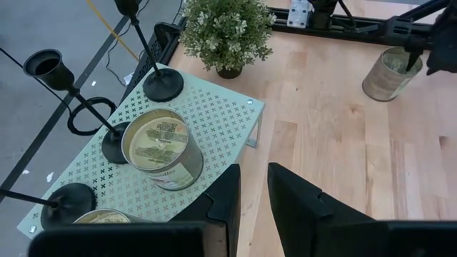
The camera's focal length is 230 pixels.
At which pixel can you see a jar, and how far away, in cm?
(161, 148), 26.0cm
